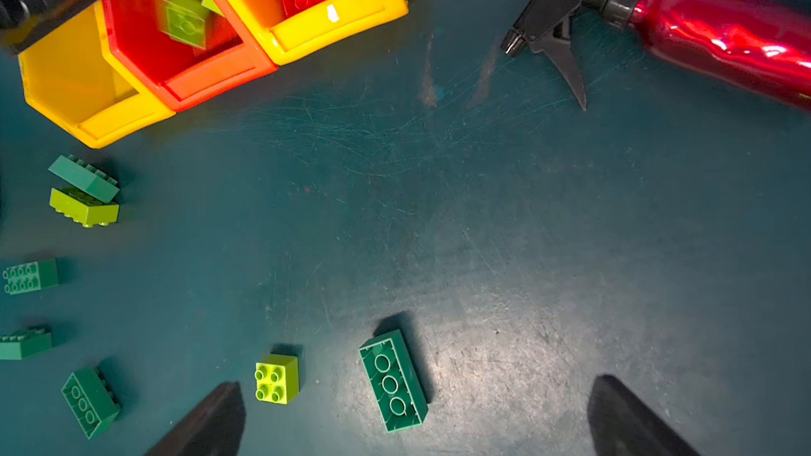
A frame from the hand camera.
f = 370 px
Mirror the photo across its vertical centre line. From the blurred lime brick at (182, 21), which way is the long dark green brick at (391, 388) now, left or right?
Answer:
left
Is the blurred lime brick at (182, 21)'s center x pixel coordinate greater than the long dark green brick at (391, 388)'s?
Answer:
no
If you convert top-origin pixel y to y-up coordinates using y' = height - y, which has the larger y', the blurred lime brick at (182, 21) or the lime square brick at (277, 378)?
Answer:
the blurred lime brick
If this scene were split into depth-ordered layers for compositing, would the layer for the blurred lime brick at (182, 21) sit above the layer for the red spray bottle at (761, 42)?
Answer:
no
Of right or left, which half of the picture contains the red spray bottle at (761, 42)?
Answer:
right
Is the red spray bottle at (761, 42)'s pixel x-coordinate greater than half the image width?
Answer:
yes
